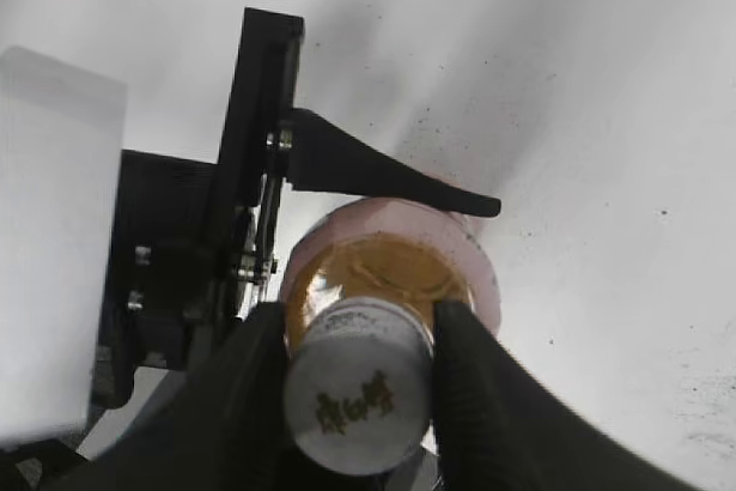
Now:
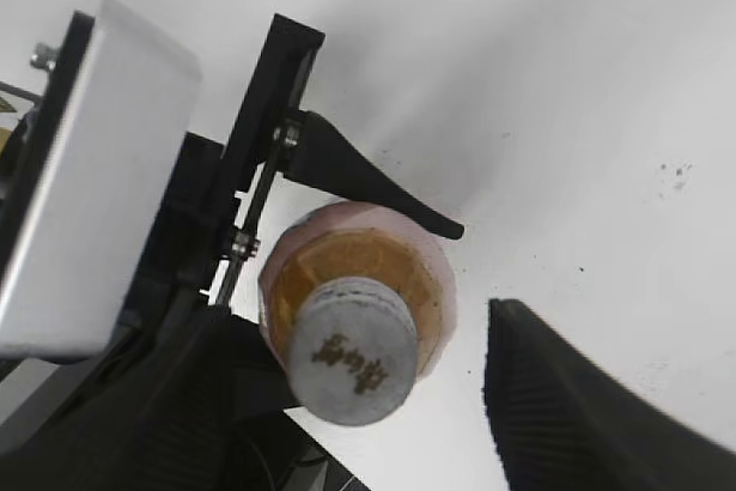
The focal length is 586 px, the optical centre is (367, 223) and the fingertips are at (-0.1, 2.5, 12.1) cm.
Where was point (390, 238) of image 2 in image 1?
[400, 241]
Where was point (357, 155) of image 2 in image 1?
[359, 147]
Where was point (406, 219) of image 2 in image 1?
[425, 210]
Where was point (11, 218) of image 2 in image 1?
out of view
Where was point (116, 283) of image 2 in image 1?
[79, 358]
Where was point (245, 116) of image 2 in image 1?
[232, 128]
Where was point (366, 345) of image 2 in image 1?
[360, 383]
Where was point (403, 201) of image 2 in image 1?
[424, 188]
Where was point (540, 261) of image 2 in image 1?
[616, 210]
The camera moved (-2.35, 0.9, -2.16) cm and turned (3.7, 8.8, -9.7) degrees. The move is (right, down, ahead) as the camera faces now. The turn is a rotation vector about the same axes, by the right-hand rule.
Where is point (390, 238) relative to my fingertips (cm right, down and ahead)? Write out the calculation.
In image 1: (400, 241)
Lens distortion: small
Corrected for the turn = (400, 241) rotated by (-3.7, -8.8, 9.7) degrees = (303, 277)
Disparity in x = 303 - 390 = -87 px
Pixels from centre = 303 - 367 = -64 px
Depth = (focal length * move right - pixels from centre * move ahead) / disparity = (586 * (-2.35) - (-64) * (-2.16)) / (-87) = (-1377.1 - 138.24) / (-87) = -1515.34 / (-87) = 17.4 cm
Right of the camera = (x - centre x) * depth / focal length = (390 - 367) * 17.4 / 586 = 0.7 cm
Down from the camera = (y - centre y) * depth / focal length = (238 - 223) * 17.4 / 586 = 0.4 cm
Offset = (right, down, depth) - fingertips = (0.7, 0.4, 17.4) - (-0.1, 2.5, 12.1) = (0.8, -2.1, 5.3) cm
Between the fingers? no
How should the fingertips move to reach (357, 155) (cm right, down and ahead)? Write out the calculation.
In image 1: (359, 147)
Lens distortion: small
Corrected for the turn = (359, 147) rotated by (-3.7, -8.8, 9.7) degrees = (279, 176)
Disparity in x = 279 - 357 = -78 px
Pixels from centre = 279 - 367 = -88 px
Depth = (focal length * move right - pixels from centre * move ahead) / disparity = (586 * (-2.35) - (-88) * (-2.16)) / (-78) = (-1377.1 - 190.08) / (-78) = -1567.18 / (-78) = 20.1 cm
Right of the camera = (x - centre x) * depth / focal length = (357 - 367) * 20.1 / 586 = -0.3 cm
Down from the camera = (y - centre y) * depth / focal length = (155 - 223) * 20.1 / 586 = -2.3 cm
Offset = (right, down, depth) - fingertips = (-0.3, -2.3, 20.1) - (-0.1, 2.5, 12.1) = (-0.2, -4.8, 8.0) cm
Between the fingers? no
